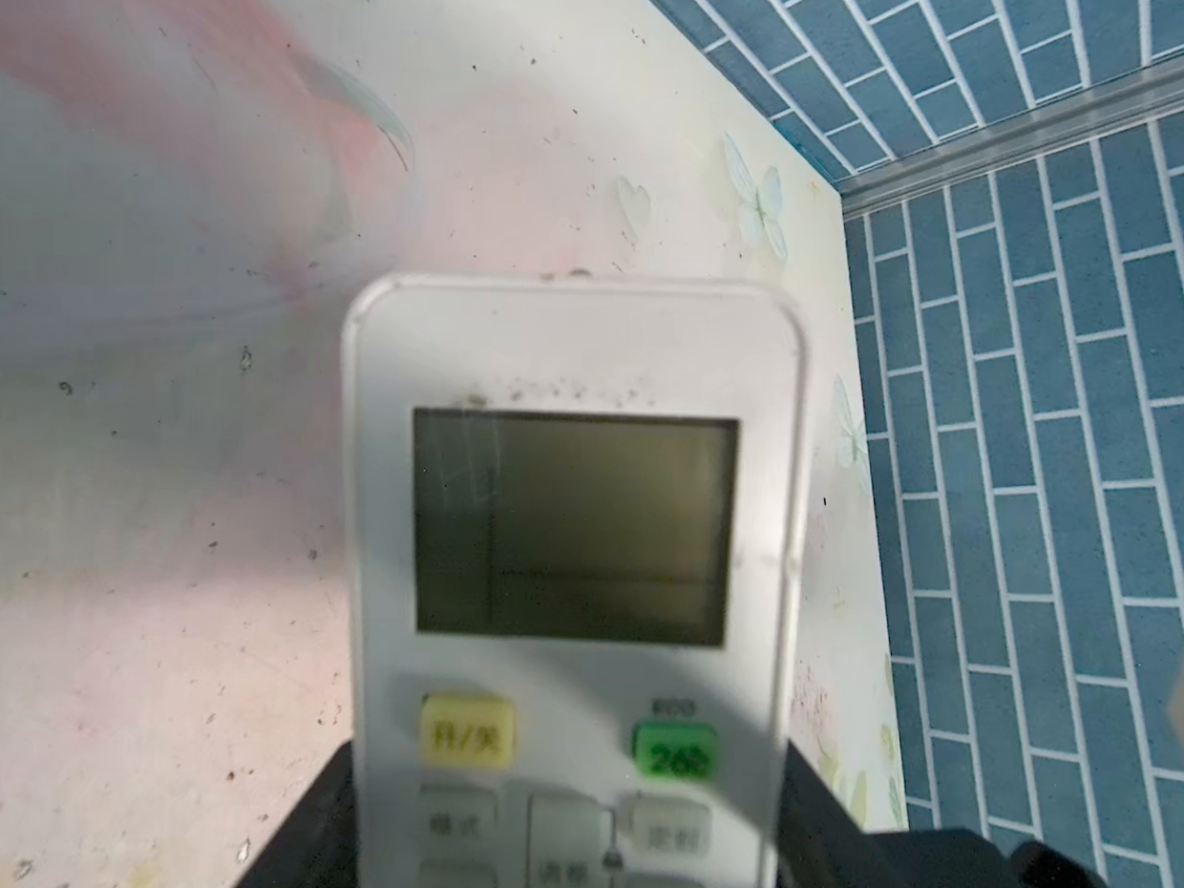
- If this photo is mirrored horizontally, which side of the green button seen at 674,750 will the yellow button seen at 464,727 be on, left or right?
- right
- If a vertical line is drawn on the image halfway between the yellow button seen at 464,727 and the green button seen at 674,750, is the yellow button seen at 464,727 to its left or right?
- left
